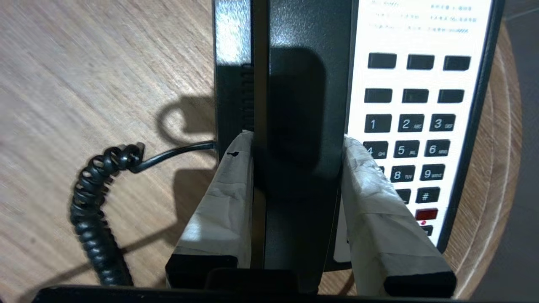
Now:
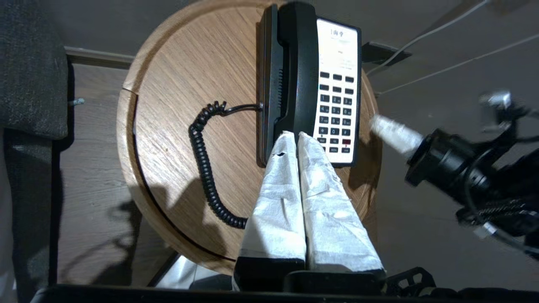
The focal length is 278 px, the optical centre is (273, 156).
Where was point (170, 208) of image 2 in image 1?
out of view
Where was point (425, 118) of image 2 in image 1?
out of view
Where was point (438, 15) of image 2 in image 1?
out of view
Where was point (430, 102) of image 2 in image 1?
out of view
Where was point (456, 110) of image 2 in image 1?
out of view
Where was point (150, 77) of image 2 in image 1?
out of view
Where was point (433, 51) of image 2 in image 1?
out of view
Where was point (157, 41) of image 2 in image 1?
out of view
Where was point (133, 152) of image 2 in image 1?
out of view
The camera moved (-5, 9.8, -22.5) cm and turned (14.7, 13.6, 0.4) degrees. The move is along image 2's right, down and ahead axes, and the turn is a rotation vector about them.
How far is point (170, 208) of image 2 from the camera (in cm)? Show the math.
Match in image 1: out of view, so can't triangulate
Estimated depth ≈ 34.2 cm
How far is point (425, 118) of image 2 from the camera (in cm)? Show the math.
Match in image 1: out of view, so can't triangulate
Estimated depth ≈ 100.1 cm
